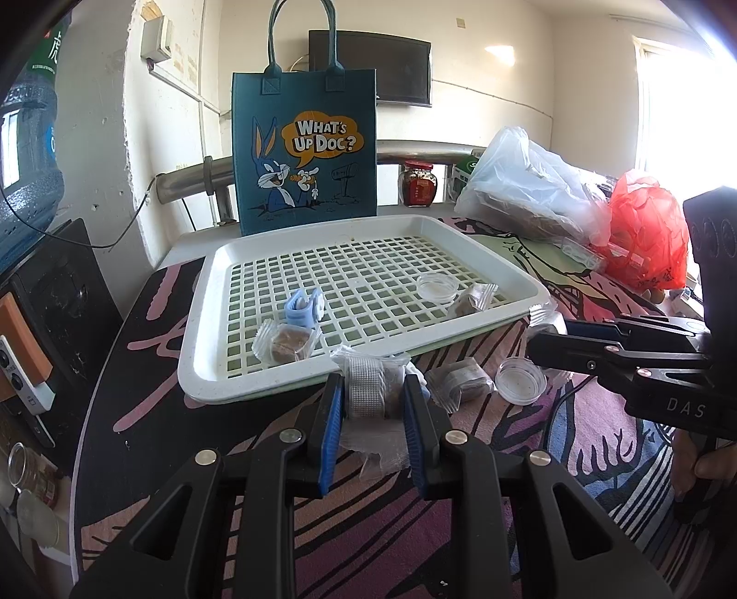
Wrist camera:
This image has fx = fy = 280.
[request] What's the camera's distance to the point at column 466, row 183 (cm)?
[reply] 55.4cm
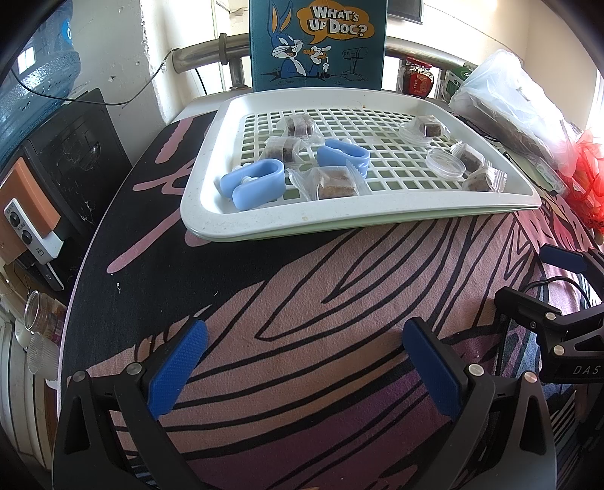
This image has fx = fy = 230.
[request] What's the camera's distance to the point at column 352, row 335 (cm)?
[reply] 10.8cm
